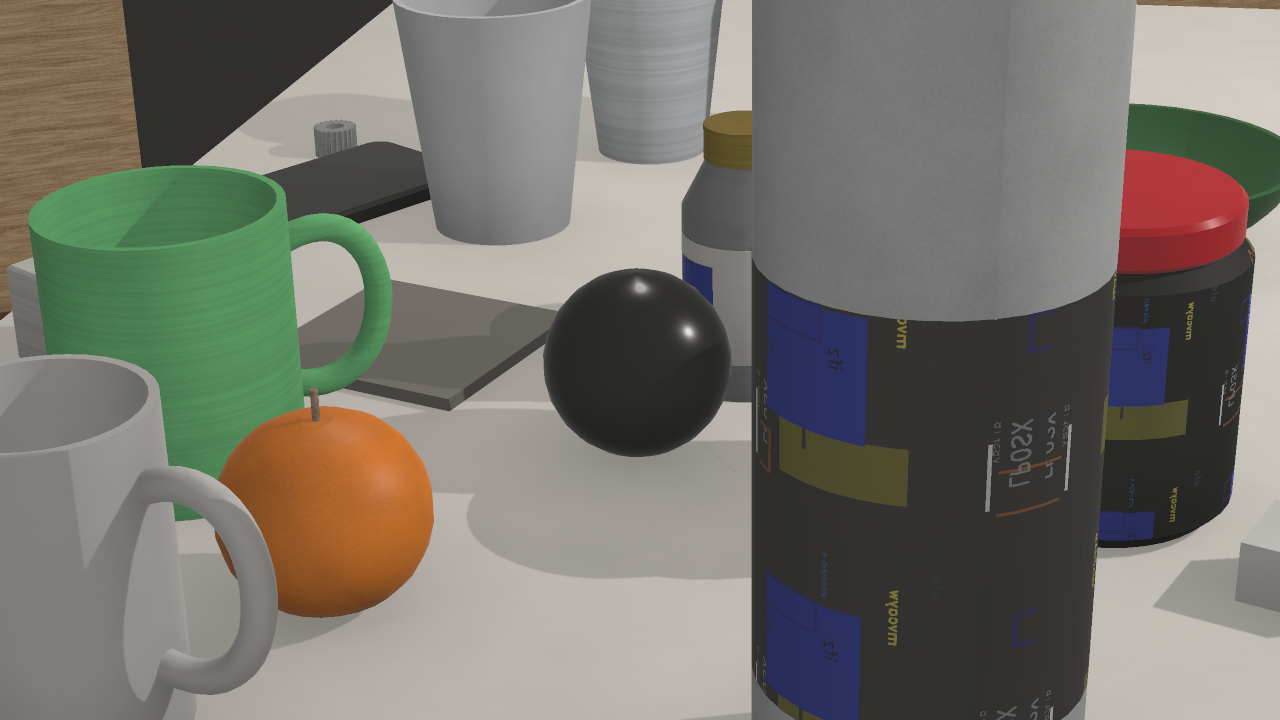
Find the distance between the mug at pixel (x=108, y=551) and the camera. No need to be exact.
0.58 meters
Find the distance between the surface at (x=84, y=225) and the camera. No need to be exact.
0.77 meters
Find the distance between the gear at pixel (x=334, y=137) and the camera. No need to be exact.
1.09 meters
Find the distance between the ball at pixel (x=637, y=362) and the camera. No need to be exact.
0.74 meters
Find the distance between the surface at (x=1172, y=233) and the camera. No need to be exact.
0.67 meters
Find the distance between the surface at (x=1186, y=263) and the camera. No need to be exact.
0.67 meters
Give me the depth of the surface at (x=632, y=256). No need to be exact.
0.97 meters
